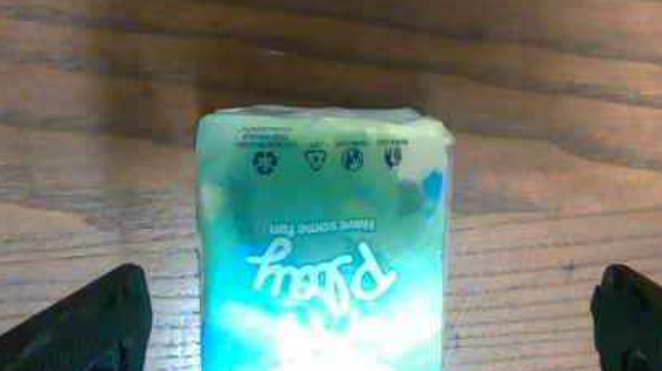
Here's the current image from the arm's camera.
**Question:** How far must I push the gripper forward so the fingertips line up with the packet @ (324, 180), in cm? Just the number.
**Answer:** 1.7

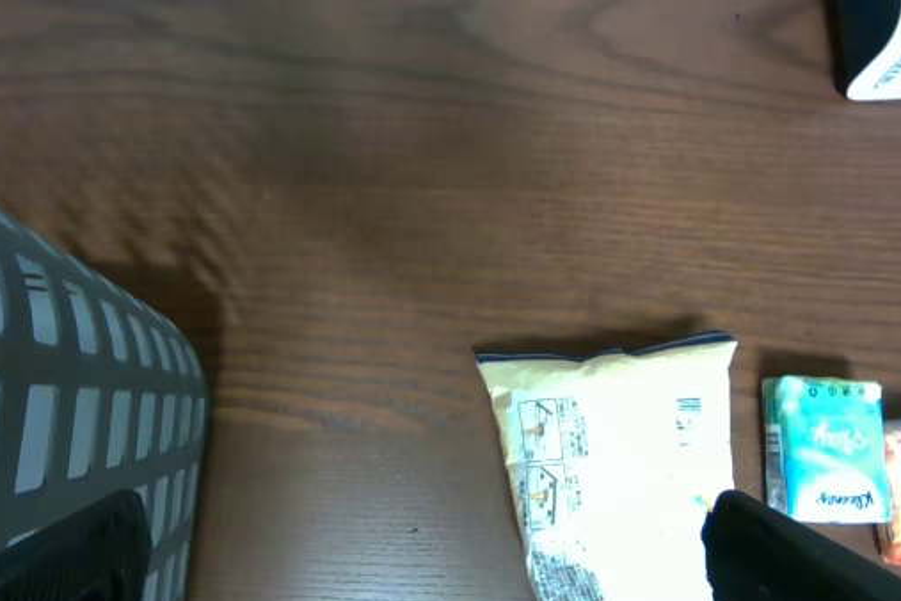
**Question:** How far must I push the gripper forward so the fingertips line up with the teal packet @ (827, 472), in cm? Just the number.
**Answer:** 15.7

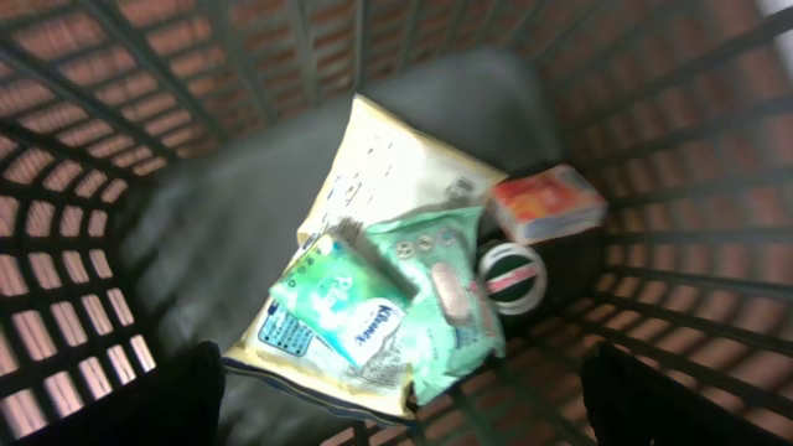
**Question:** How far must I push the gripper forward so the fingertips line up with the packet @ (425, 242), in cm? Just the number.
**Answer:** 17.5

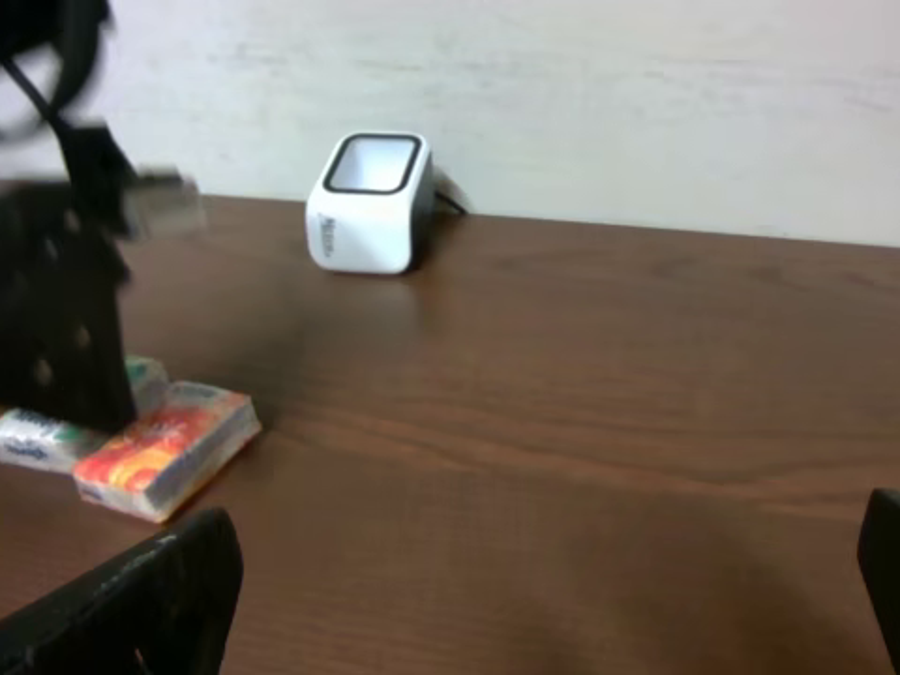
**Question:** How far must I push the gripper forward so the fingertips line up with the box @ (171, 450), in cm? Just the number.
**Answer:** 17.1

